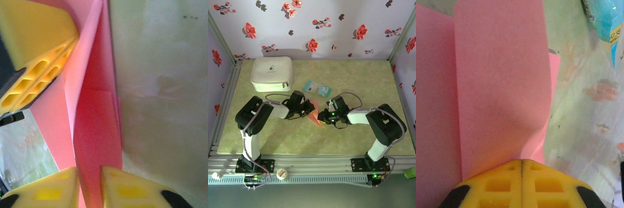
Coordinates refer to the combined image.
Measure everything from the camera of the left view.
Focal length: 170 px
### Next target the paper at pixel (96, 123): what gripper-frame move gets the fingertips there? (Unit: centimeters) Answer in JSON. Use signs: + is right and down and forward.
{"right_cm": 0.4, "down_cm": -2.3, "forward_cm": 1.4}

